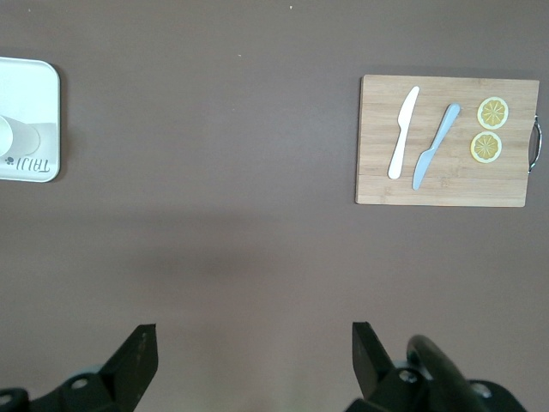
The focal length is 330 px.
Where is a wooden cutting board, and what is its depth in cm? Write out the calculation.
Position in the image: (456, 180)
Opposite edges: (359, 139), (528, 144)
Span in pixels = sqrt((528 - 359)**2 + (144 - 139)**2) = 169 px
Actual span ~ 32.9 cm
Depth = focal length * actual span / span in pixels = 330 * 32.9 / 169 = 64.2 cm
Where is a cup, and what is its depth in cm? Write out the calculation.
Position in the image: (20, 137)
Opposite edges: (20, 122), (20, 155)
Span in pixels = 155 - 122 = 33 px
Actual span ~ 5.9 cm
Depth = focal length * actual span / span in pixels = 330 * 5.9 / 33 = 59.0 cm
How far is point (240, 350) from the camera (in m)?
0.68
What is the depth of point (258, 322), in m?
0.67
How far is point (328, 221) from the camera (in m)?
0.65
